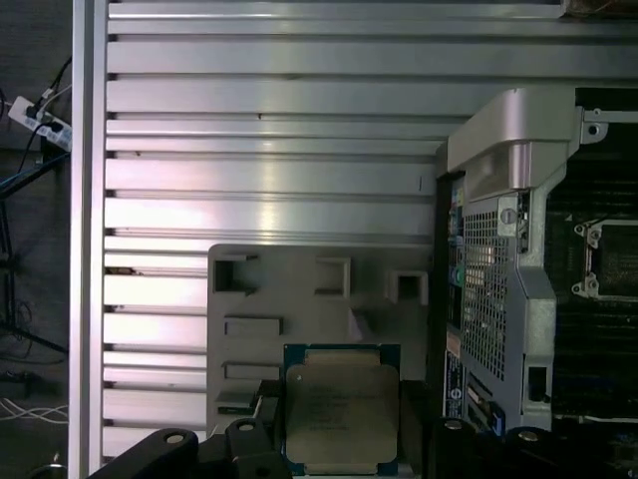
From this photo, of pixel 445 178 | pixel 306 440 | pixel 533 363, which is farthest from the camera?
pixel 445 178

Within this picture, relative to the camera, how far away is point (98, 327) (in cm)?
40.4

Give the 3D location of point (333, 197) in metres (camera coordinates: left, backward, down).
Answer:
(-0.015, -0.397, -0.047)

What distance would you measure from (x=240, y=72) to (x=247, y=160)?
0.088 m

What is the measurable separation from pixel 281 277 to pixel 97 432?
254 millimetres

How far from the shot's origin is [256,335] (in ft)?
1.245

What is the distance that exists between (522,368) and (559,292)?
0.183 metres

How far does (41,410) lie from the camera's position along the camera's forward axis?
1.271m

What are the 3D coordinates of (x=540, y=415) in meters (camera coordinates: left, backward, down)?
(-0.126, -0.222, 0.097)

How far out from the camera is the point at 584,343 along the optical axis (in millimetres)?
367

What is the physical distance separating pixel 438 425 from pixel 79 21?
0.488 m

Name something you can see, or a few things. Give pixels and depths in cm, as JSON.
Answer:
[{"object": "grey tray", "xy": [300, 292], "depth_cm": 39.0}, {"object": "slatted table", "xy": [268, 151], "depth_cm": 39.6}, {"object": "open computer case", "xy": [507, 258], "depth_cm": 24.8}]

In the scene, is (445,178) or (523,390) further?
(445,178)

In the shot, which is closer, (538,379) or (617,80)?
(538,379)

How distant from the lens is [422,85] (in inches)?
15.26

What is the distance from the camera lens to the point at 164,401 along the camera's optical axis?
40.6 centimetres

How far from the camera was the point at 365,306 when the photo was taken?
38.8 centimetres

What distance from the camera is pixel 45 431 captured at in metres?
1.273
